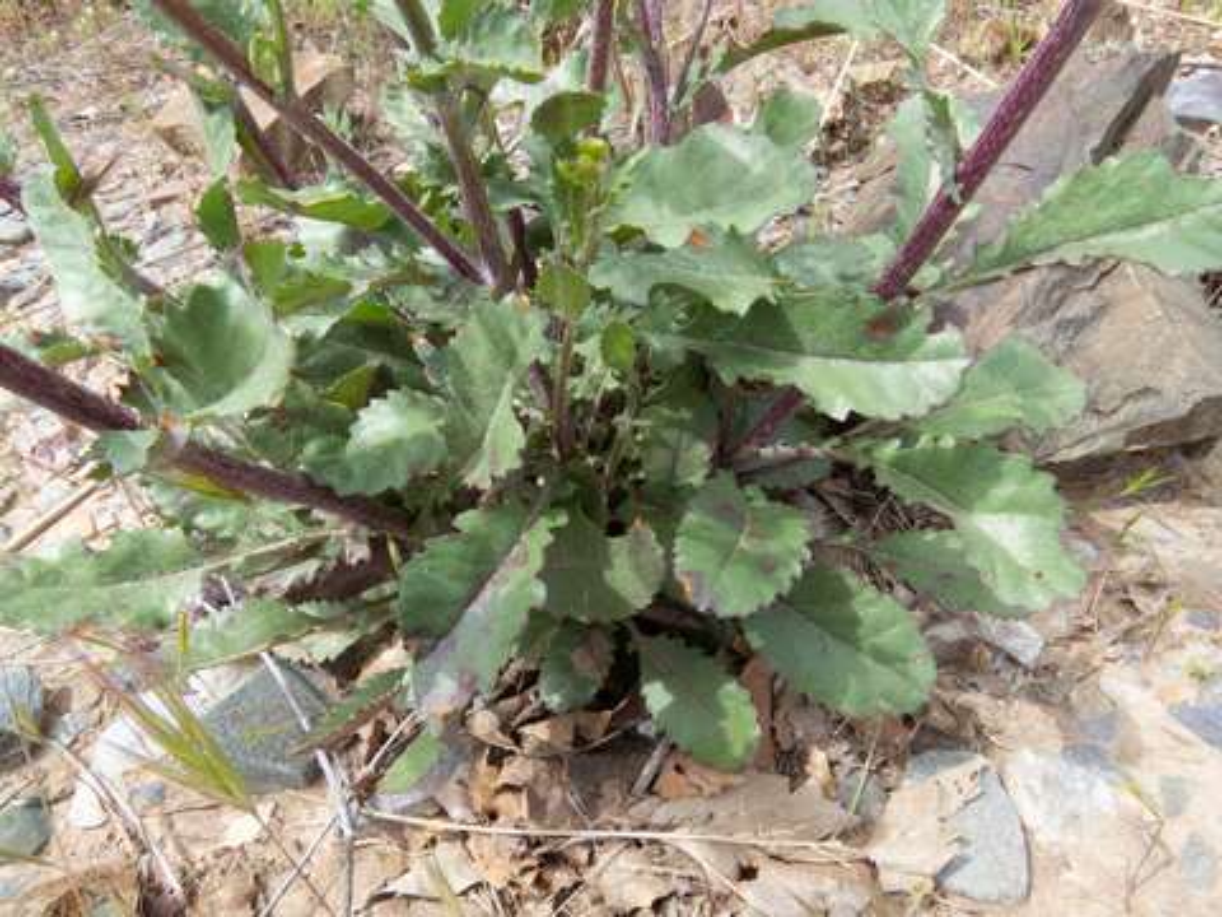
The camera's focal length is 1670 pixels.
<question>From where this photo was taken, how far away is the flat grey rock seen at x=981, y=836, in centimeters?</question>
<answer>59.0 centimeters</answer>
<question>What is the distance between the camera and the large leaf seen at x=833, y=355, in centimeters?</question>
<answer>56.6 centimeters</answer>
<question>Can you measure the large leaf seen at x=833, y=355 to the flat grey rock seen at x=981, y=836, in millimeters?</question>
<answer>179 millimeters</answer>
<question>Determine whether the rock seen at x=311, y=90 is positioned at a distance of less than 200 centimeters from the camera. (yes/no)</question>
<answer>Yes</answer>
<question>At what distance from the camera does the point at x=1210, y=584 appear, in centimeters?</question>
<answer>66.2 centimeters</answer>
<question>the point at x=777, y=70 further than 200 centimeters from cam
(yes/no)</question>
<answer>No</answer>
